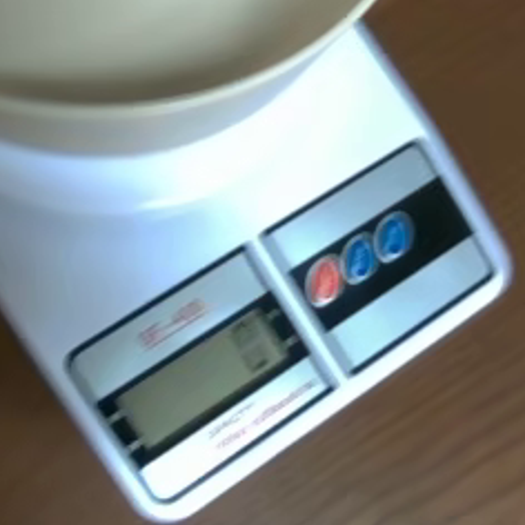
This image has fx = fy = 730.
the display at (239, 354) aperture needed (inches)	0.7
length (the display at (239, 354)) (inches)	2.0
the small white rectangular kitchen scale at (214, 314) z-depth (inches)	8.9
